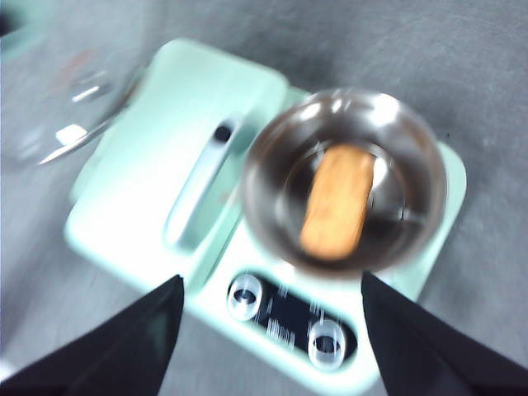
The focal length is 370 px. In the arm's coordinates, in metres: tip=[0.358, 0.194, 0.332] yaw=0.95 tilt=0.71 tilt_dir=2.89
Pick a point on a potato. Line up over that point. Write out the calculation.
Potato: pixel (337, 200)
Going straight down, the gripper lands at: (345, 299)
Gap right in the picture ≈ 0.006 m, ignoring height (the point only appears left of the landing spot because of the viewpoint)
Gap up in the picture ≈ 0.069 m
Picture right, in the arm's axes = (cos(yaw), sin(yaw)) = (cos(0.95), sin(0.95)) = (0.582, 0.813)
Picture up, in the arm's axes = (-sin(yaw), cos(yaw)) = (-0.813, 0.582)
Move = gap right * picture right + gap up * picture up = 0.006 * (0.582, 0.813) + 0.069 * (-0.813, 0.582) = (-0.053, 0.045) m
Goal = tip + move = (0.358, 0.194) + (-0.053, 0.045) = (0.305, 0.239) m
Length of the move = sqrt((-0.053)^2 + 0.045^2) = 0.070 m
Lined up before the move (within 0.02 m)? 0.070 >= 0.02, so no
